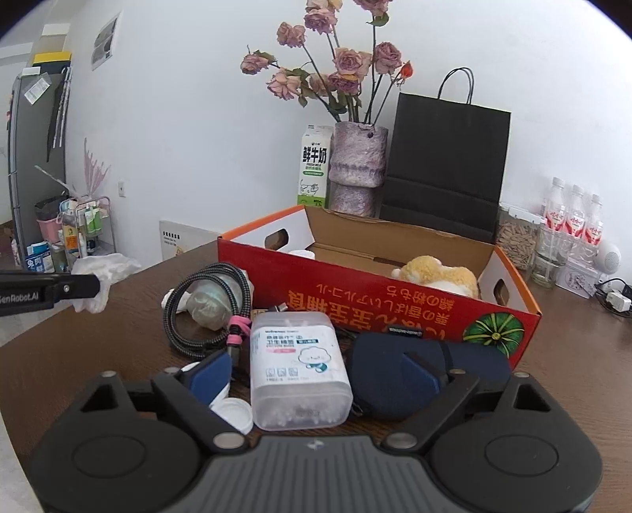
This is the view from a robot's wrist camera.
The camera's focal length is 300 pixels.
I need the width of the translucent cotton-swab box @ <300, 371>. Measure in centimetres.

About 6.2 cm.

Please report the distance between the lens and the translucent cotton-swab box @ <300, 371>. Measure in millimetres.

The translucent cotton-swab box @ <300, 371> sits about 177 mm away.

